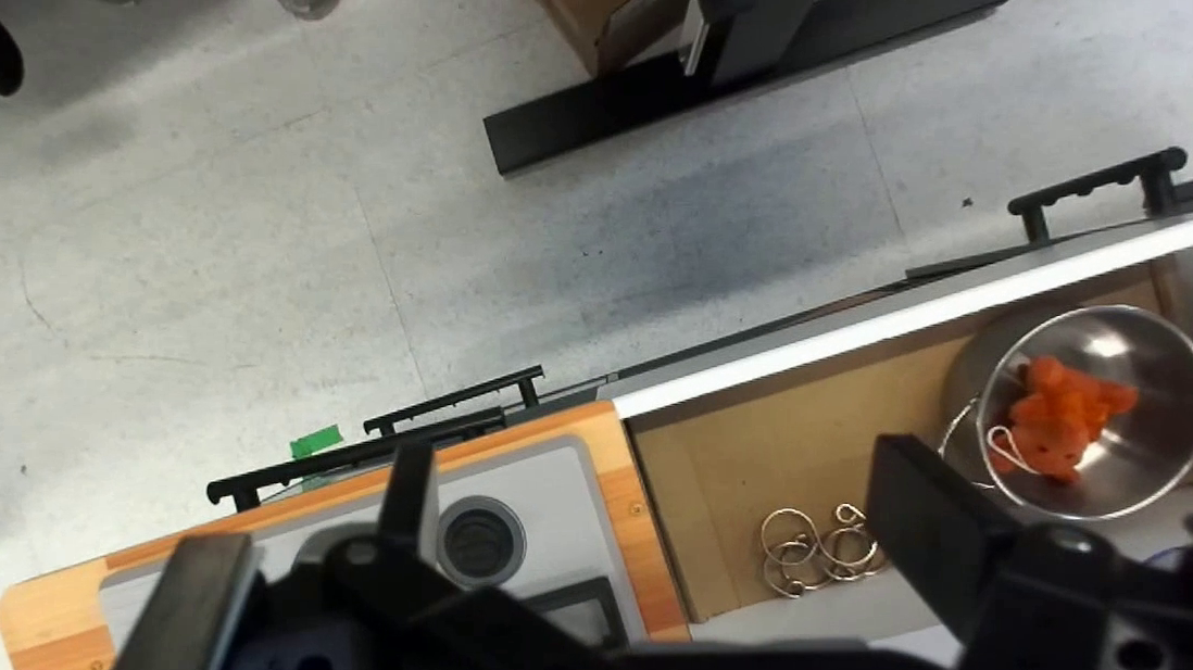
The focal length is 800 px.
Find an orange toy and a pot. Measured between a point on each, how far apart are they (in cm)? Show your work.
Orange toy: at (1060, 418), depth ~ 43.9 cm
Pot: at (1168, 431), depth ~ 43.1 cm
Gap in the image plane ~ 5.3 cm
Depth gap = 43.9 - 43.1 = 0.8 cm
Total distance = sqrt(gap in the image plane**2 + depth gap**2) = sqrt(5.3**2 + 0.8**2) = 5.4 cm
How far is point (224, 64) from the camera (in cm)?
103.1
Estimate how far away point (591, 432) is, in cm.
43.1
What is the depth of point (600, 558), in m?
0.418
